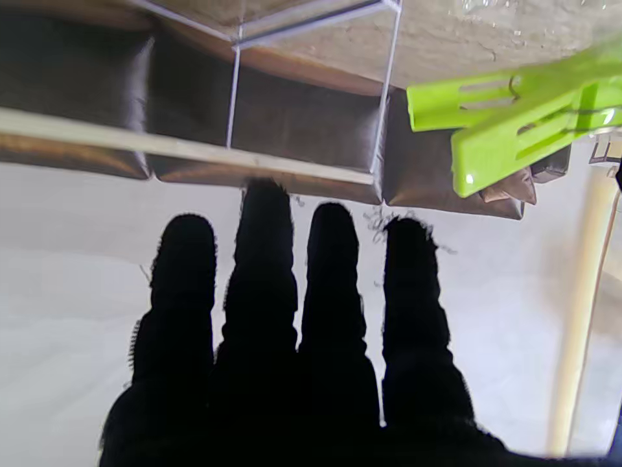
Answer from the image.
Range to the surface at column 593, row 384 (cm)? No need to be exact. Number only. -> 93
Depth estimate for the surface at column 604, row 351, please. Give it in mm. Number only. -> 941
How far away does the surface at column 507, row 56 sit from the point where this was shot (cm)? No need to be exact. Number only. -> 39
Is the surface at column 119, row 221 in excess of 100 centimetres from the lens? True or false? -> false
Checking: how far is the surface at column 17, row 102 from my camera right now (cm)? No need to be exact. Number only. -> 42
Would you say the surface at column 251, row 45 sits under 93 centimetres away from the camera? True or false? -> true
